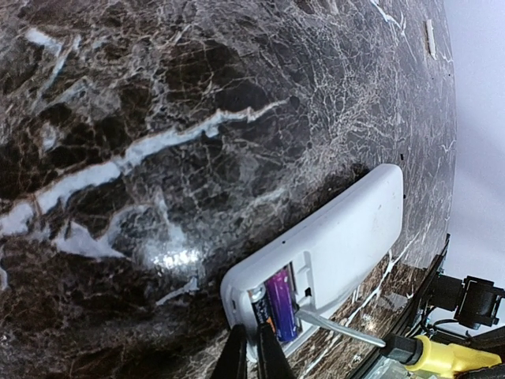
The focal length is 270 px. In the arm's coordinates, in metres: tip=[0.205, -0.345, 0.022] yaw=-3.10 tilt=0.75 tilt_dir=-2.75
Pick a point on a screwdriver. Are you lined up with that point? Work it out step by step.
Screwdriver: at (418, 353)
Where the gripper would land if it went straight down: (232, 319)
Offset right in the image ~ 0.057 m
Offset up in the image ~ -0.023 m
Image right, in the arm's axes = (cos(yaw), sin(yaw)) = (cos(-3.10), sin(-3.10)) = (-0.999, -0.042)
Image up, in the arm's axes = (-sin(yaw), cos(yaw)) = (0.042, -0.999)
Move = offset right * image right + offset up * image up = 0.057 * (-0.999, -0.042) + (-0.023) * (0.042, -0.999) = (-0.058, 0.021) m
Target = tip + move = (0.205, -0.345) + (-0.058, 0.021) = (0.147, -0.324) m
Distance to move = sqrt((-0.058)**2 + 0.021**2) = 0.062 m
Lined up (within 0.02 m)? 0.062 >= 0.02, so no
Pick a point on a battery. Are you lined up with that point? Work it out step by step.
Battery: at (278, 284)
Where the gripper would land if it went straight down: (232, 319)
Offset right in the image ~ 0.012 m
Offset up in the image ~ 0.019 m
Image right, in the arm's axes = (cos(yaw), sin(yaw)) = (cos(-3.10), sin(-3.10)) = (-0.999, -0.042)
Image up, in the arm's axes = (-sin(yaw), cos(yaw)) = (0.042, -0.999)
Move = offset right * image right + offset up * image up = 0.012 * (-0.999, -0.042) + 0.019 * (0.042, -0.999) = (-0.011, -0.019) m
Target = tip + move = (0.205, -0.345) + (-0.011, -0.019) = (0.194, -0.364) m
Distance to move = sqrt((-0.011)**2 + (-0.019)**2) = 0.022 m
Lined up (within 0.02 m)? 0.022 >= 0.02, so no
